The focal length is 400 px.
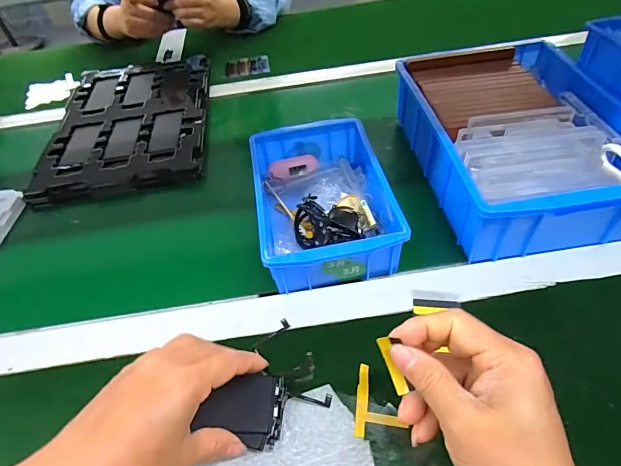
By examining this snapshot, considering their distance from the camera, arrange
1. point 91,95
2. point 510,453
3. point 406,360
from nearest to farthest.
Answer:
point 510,453 → point 406,360 → point 91,95

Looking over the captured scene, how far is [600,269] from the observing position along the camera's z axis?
37.0 cm

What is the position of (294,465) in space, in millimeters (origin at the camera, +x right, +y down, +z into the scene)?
(-12, 169, 292)

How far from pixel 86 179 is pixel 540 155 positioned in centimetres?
52.7

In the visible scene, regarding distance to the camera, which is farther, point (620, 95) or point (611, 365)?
point (620, 95)

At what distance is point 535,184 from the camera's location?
0.364 meters

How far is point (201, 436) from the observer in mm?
265

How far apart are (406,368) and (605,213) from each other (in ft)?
0.866

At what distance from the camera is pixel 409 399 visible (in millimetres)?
241

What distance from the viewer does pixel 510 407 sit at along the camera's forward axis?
194 mm

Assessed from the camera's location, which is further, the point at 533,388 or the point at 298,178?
the point at 298,178

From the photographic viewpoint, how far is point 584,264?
0.378 m

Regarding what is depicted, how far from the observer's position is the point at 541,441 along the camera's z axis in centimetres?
18.7

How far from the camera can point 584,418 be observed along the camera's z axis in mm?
294

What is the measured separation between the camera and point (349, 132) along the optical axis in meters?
0.485

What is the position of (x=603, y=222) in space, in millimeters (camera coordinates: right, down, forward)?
(275, -10, 374)

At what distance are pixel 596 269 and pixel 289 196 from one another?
319 mm

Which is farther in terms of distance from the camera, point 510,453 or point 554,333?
point 554,333

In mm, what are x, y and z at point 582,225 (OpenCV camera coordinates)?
(257, -7, 378)

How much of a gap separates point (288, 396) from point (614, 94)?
45.5 cm

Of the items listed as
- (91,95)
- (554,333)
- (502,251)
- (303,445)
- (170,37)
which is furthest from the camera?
(170,37)

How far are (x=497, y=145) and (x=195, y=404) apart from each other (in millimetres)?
348

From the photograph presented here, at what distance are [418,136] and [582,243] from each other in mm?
217
